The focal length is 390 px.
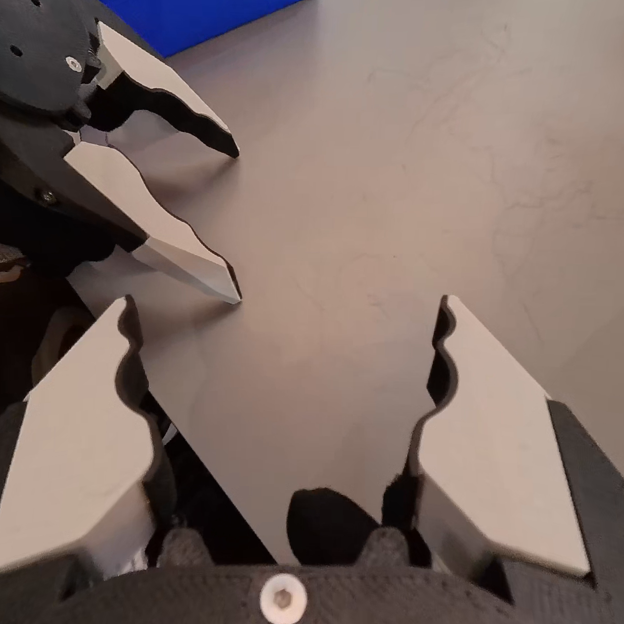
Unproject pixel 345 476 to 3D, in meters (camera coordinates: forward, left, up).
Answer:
(0.181, -0.015, -0.077)

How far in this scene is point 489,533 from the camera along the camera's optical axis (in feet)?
0.20

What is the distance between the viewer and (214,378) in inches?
7.75

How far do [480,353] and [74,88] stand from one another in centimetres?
17.2

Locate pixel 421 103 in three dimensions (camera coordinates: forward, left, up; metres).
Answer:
(0.310, -0.081, 0.156)

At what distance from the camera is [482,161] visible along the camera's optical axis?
0.29 metres

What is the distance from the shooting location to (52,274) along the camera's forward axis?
211 millimetres

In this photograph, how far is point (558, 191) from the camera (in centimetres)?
27.8

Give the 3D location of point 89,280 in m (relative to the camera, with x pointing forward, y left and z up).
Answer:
(0.216, 0.127, 0.017)

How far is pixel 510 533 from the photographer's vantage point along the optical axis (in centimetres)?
6.2

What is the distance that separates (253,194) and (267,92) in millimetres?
101

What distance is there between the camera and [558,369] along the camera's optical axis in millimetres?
216

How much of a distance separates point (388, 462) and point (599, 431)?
10.8cm

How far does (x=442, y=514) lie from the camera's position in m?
0.07

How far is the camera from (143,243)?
163 mm

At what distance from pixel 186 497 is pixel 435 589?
16.0cm

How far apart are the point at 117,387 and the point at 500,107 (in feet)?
1.12
